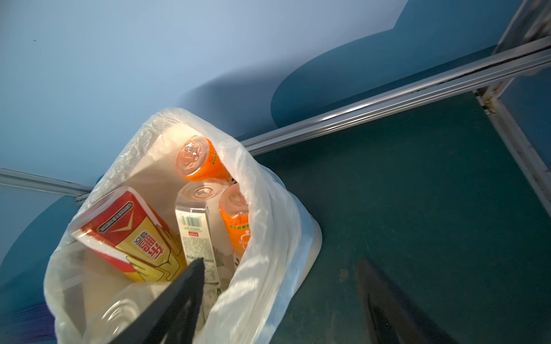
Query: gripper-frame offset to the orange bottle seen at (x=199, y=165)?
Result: left 9.6 centimetres, down 3.0 centimetres, forward 15.8 centimetres
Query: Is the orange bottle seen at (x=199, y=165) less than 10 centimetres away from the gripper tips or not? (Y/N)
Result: N
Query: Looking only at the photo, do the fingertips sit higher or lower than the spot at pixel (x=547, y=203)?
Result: lower
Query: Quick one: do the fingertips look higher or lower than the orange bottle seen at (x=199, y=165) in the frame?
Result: lower
